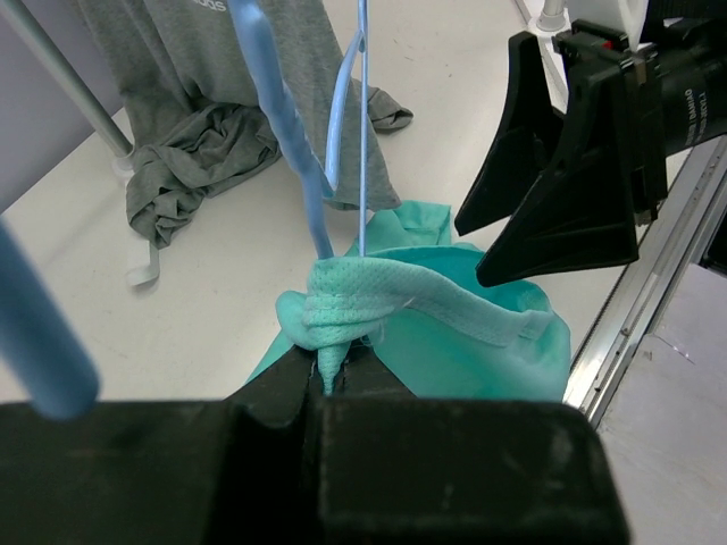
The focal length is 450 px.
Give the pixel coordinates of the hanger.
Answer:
[284,124]

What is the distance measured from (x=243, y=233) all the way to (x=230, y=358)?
0.504 ft

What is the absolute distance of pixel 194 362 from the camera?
470mm

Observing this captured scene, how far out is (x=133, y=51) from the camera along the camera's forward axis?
55.8 centimetres

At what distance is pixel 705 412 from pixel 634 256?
10.04 inches

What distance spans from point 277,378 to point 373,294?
3.2 centimetres

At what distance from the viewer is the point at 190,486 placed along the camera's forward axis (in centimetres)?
3.5

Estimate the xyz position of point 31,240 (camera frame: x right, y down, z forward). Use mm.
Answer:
(-425, -48, 579)

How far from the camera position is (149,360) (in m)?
0.479

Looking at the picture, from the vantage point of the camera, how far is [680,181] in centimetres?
48.5

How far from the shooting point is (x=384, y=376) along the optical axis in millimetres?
93

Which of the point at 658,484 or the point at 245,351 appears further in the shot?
the point at 245,351

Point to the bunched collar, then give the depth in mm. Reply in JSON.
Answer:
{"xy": [381, 305], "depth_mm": 111}

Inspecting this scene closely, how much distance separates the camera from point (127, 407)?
0.035m

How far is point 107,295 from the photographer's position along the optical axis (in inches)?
20.58

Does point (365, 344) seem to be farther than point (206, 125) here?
No

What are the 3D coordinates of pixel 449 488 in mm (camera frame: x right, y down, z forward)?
(7, 15, 31)

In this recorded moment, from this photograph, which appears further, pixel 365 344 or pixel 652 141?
pixel 652 141

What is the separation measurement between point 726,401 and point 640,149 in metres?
0.317
